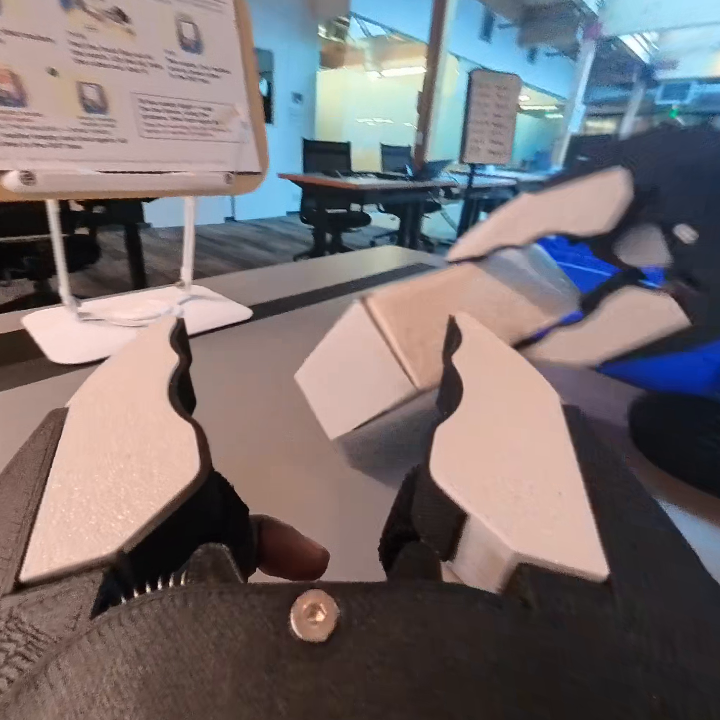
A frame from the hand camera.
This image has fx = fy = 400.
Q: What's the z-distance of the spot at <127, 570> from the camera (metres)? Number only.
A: 0.059
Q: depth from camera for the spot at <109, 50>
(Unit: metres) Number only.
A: 0.332
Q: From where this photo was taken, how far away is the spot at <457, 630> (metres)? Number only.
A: 0.051
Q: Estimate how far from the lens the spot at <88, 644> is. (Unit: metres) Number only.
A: 0.045
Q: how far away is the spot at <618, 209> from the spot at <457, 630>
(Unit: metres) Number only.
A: 0.215
